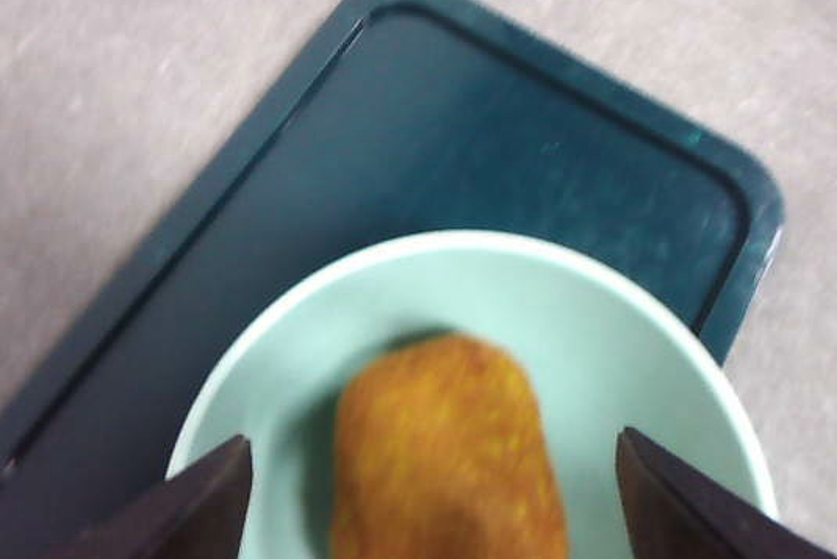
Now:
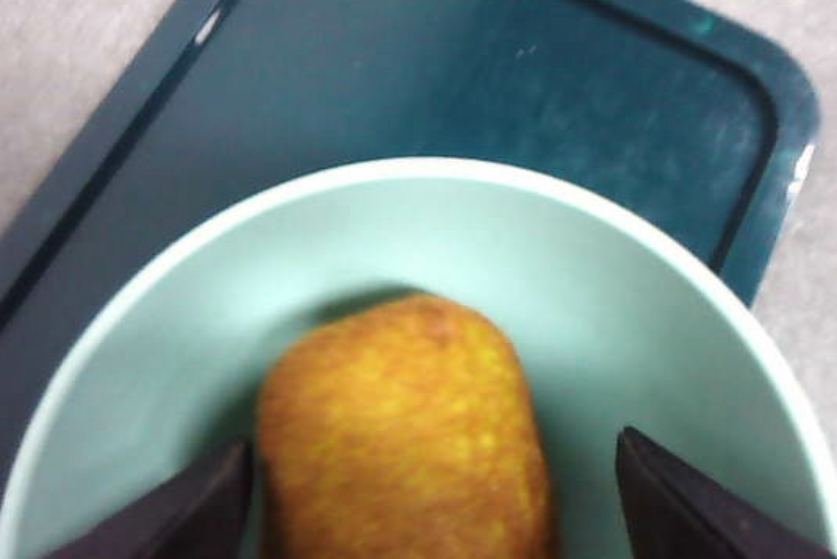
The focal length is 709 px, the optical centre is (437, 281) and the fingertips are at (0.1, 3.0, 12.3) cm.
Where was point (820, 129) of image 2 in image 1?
[785, 226]
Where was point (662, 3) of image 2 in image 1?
[662, 118]
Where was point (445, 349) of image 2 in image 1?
[482, 376]
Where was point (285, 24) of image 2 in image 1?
[359, 111]
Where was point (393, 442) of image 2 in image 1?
[444, 443]
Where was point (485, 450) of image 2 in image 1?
[513, 449]
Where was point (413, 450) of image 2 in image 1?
[460, 449]
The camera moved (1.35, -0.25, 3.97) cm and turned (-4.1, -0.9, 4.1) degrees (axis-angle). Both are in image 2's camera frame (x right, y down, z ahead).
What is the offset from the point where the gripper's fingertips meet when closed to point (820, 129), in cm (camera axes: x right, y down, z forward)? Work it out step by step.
Same point in image 1: (785, 226)
Lens distortion: small
Without the rotation = (785, 226) rotated by (4.1, 0.9, -4.1) degrees = (796, 148)
Parallax in x = 796 - 820 = -24 px
Pixels from centre = 796 - 437 = 359 px
Depth = (focal length * move right - pixels from centre * move ahead) / parallax = (709 * 1.35 - 359 * 3.97) / (-24) = (957.15 - 1425.23) / (-24) = -468.08 / (-24) = 19.5 cm
Right of the camera = (x - centre x) * depth / focal length = (820 - 437) * 19.5 / 709 = 10.5 cm
Down from the camera = (y - centre y) * depth / focal length = (129 - 281) * 19.5 / 709 = -4.2 cm
From the fingertips = (right, down, depth) - fingertips = (10.5, -4.2, 19.5) - (0.1, 3.0, 12.3) = (10.4, -7.2, 7.2) cm
Between the fingers? no
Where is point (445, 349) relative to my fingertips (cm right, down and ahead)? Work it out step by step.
Same point in image 1: (482, 376)
Lens distortion: small
Without the rotation = (482, 376) rotated by (4.1, 0.9, -4.1) degrees = (498, 321)
Parallax in x = 498 - 445 = 53 px
Pixels from centre = 498 - 437 = 61 px
Depth = (focal length * move right - pixels from centre * move ahead) / parallax = (709 * 1.35 - 61 * 3.97) / 53 = (957.15 - 242.17) / 53 = 714.98 / 53 = 13.5 cm
Right of the camera = (x - centre x) * depth / focal length = (445 - 437) * 13.5 / 709 = 0.2 cm
Down from the camera = (y - centre y) * depth / focal length = (349 - 281) * 13.5 / 709 = 1.3 cm
From the fingertips = (right, down, depth) - fingertips = (0.2, 1.3, 13.5) - (0.1, 3.0, 12.3) = (0.1, -1.7, 1.2) cm
Between the fingers? no
